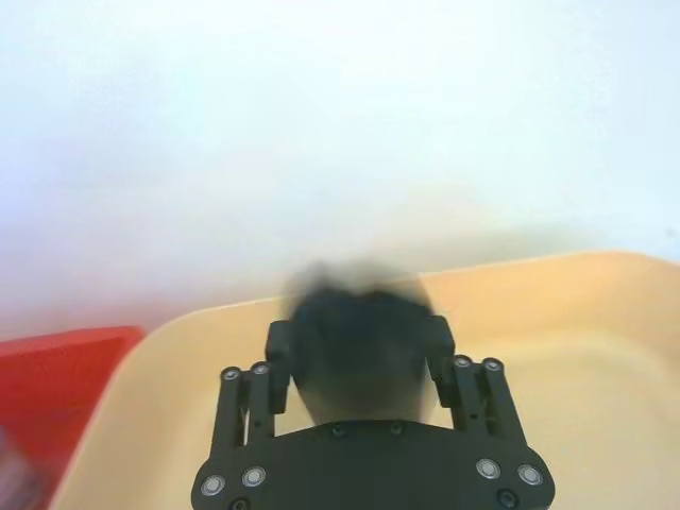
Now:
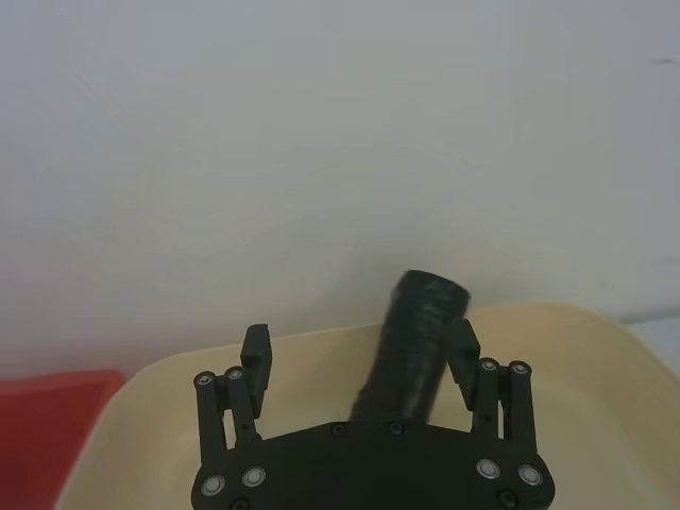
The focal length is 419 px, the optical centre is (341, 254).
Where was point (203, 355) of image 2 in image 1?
[216, 313]
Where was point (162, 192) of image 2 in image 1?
[161, 134]
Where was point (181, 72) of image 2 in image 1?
out of view
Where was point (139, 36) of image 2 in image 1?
out of view
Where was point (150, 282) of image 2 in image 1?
[157, 237]
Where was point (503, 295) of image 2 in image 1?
[542, 244]
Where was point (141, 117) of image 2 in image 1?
[131, 43]
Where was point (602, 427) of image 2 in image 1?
[659, 385]
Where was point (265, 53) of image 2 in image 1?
out of view
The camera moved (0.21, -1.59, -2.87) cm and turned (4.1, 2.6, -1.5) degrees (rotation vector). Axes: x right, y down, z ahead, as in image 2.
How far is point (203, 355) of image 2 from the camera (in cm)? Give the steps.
In image 1: (216, 313)
Lens distortion: small
Without the rotation = (216, 313) rotated by (-4.1, -2.6, 1.5) degrees = (191, 341)
Parallax in y = 341 - 355 = -14 px
Pixels from centre = 341 - 254 = 87 px
Depth = (focal length * move down - pixels from centre * move ahead) / parallax = (419 * (-1.59) - 87 * (-2.87)) / (-14) = (-666.21 - (-249.69)) / (-14) = -416.52 / (-14) = 29.8 cm
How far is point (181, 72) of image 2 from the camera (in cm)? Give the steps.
In image 1: out of view, so can't triangulate
Depth ≈ 23.4 cm
